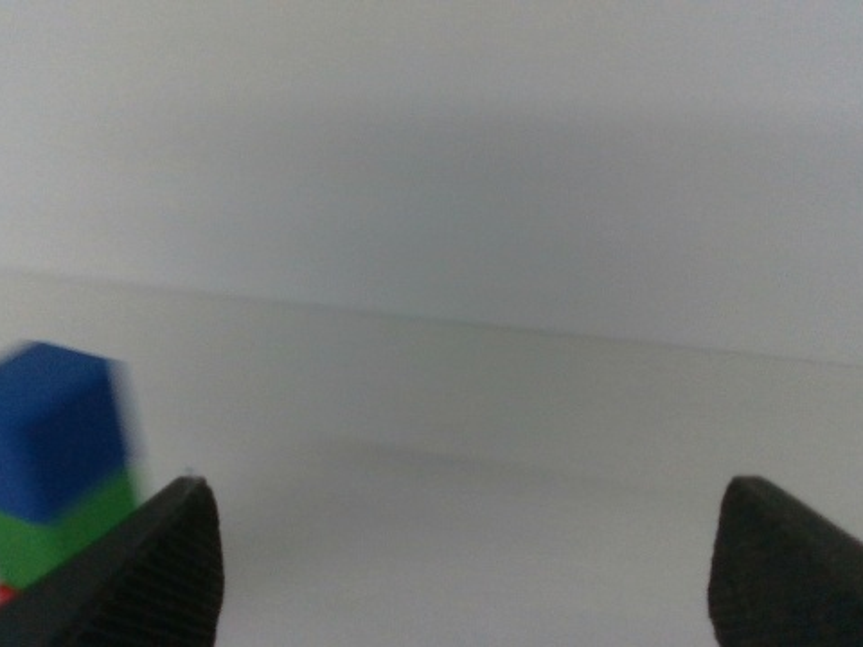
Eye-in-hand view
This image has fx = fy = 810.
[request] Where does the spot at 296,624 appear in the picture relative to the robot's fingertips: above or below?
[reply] Below
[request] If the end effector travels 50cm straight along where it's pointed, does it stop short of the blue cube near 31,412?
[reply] No
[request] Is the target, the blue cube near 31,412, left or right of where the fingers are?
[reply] Left
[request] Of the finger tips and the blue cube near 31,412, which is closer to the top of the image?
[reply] The blue cube near 31,412
